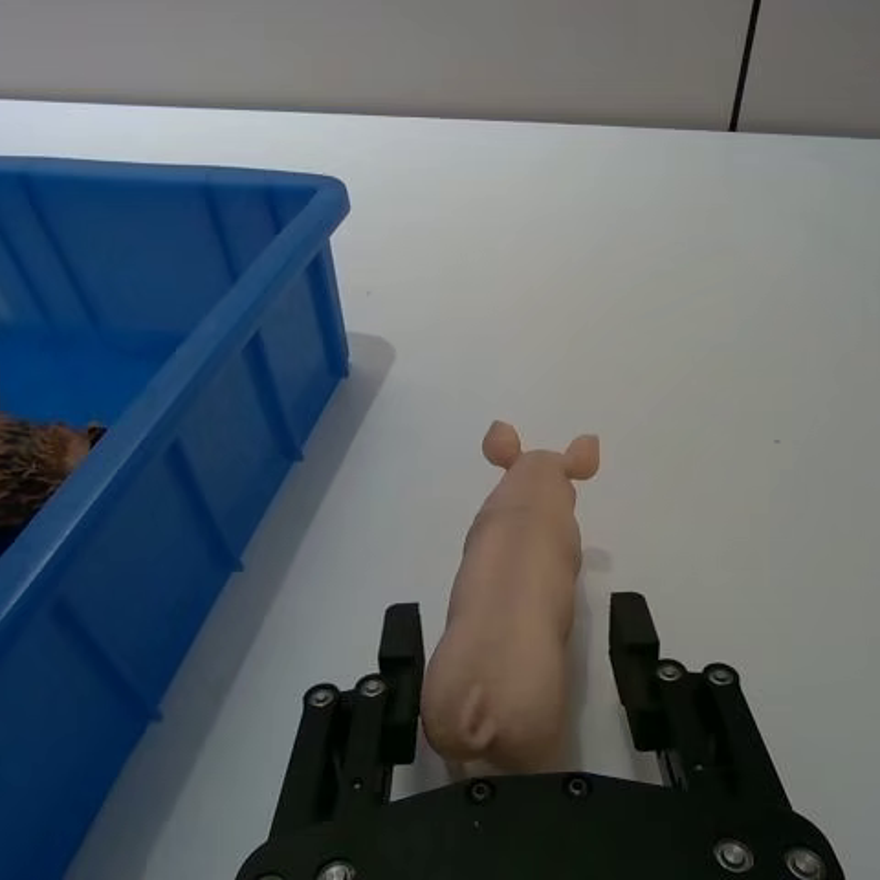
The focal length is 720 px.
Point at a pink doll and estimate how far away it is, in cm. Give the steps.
Position in the image: (508, 607)
Edge pixels: (452, 594), (574, 609)
Size in pixels = √((574 - 452)² + (609 - 594)²) = 123 px
Actual size ≈ 2.8 cm
Distance = focal length × actual size / size in pixels = 720 × 2.8 / 123 = 16.4 cm
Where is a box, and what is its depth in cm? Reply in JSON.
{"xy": [189, 497], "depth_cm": 18.5}
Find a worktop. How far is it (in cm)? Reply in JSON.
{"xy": [829, 330], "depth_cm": 30.4}
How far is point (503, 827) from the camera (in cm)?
10.4
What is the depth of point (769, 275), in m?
0.334
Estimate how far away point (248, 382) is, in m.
0.209
